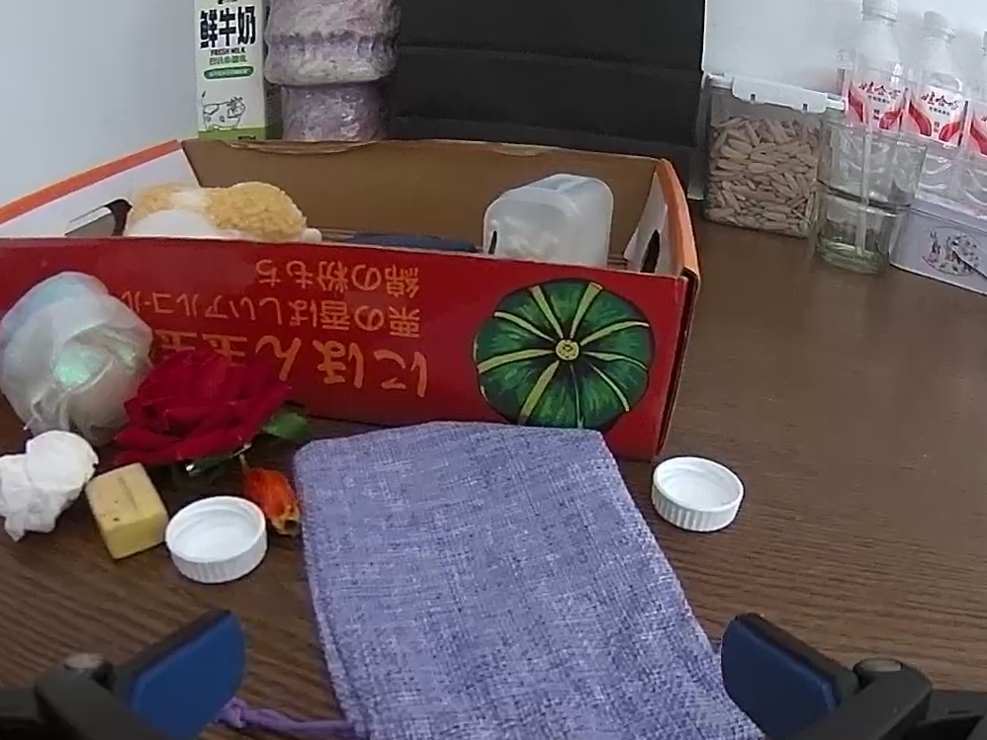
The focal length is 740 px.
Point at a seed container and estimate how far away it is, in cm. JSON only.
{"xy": [762, 166], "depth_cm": 53.5}
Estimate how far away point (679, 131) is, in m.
0.53
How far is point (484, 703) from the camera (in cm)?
16.1
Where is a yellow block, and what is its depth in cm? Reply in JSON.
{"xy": [126, 512], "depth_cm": 20.5}
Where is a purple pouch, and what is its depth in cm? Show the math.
Location: (504, 581)
Opposite edges: (323, 657), (670, 565)
Size in pixels = √((670 - 323)² + (657 - 565)²) = 359 px
Actual size ≈ 9.5 cm
Distance from the camera = focal length · actual size / size in pixels = 740 · 9.5 / 359 = 19.6 cm
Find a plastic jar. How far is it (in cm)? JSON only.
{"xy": [549, 220], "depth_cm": 31.7}
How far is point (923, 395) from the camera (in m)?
0.32
